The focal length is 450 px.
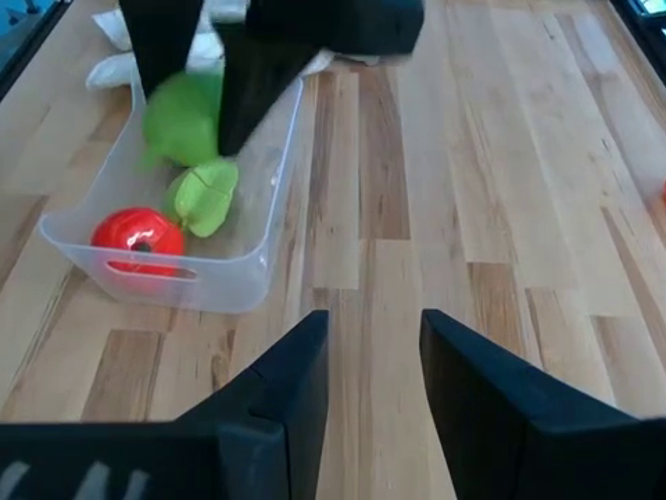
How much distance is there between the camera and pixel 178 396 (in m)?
0.292

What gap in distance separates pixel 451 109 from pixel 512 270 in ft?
0.662

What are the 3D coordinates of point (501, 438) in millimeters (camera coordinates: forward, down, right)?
(64, 27, 24)

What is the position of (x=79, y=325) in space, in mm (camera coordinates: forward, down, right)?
(316, 53, -178)

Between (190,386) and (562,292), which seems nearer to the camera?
(190,386)

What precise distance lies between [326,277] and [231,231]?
0.292ft

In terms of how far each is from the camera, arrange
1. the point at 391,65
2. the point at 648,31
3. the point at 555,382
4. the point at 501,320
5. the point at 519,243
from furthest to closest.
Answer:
the point at 648,31 > the point at 391,65 > the point at 519,243 > the point at 501,320 > the point at 555,382

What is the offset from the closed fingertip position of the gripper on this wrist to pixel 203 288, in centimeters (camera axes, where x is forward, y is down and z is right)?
(18.9, 0.6, -9.7)

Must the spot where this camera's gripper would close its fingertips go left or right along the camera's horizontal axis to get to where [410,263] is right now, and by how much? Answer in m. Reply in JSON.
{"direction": "right", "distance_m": 0.050}

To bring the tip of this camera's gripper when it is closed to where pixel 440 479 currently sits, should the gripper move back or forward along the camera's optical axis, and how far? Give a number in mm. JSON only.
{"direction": "forward", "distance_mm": 163}

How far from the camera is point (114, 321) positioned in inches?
12.58

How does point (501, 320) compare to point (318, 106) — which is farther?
point (318, 106)

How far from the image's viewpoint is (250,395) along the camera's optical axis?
65 millimetres

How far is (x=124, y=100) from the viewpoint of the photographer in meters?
0.456

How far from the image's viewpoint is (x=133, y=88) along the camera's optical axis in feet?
1.369

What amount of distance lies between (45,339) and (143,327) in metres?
0.066

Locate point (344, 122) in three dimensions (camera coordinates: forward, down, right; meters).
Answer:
(0.454, -0.128, 0.012)

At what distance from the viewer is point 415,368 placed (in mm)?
311

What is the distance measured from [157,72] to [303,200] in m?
0.181

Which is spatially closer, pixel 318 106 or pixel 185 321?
pixel 185 321

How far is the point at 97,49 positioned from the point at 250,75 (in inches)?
15.99

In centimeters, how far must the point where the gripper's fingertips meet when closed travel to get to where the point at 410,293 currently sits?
24.1

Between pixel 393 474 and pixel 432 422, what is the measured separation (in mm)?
41

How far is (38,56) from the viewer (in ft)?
1.617

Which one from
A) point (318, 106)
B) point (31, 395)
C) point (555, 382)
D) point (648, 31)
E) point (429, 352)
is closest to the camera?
point (555, 382)

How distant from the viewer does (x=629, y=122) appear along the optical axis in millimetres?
478

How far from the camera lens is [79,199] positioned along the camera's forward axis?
381mm
